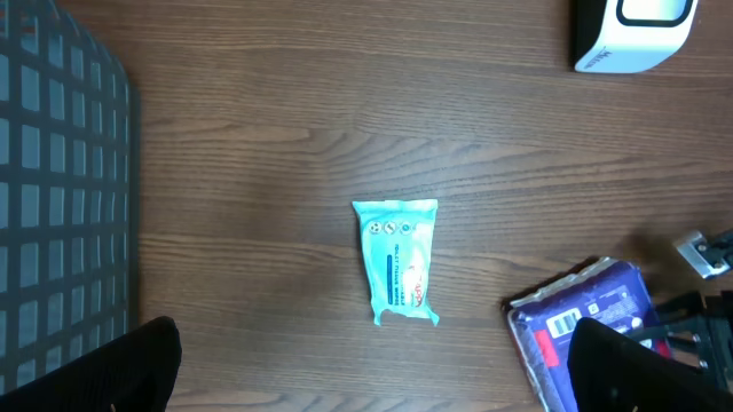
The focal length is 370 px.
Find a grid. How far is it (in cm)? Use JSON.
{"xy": [67, 200], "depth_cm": 26.1}
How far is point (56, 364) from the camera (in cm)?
25.0
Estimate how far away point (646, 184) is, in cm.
41.7
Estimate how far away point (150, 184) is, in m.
0.394
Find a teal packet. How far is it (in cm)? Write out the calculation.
Location: (395, 222)
Edges: (395, 200), (397, 312)
Span in pixels = sqrt((397 - 395)**2 + (312 - 200)**2) = 112 px
Physical span ~ 11.5 cm
Depth = focal length * physical span / span in pixels = 370 * 11.5 / 112 = 38.0 cm
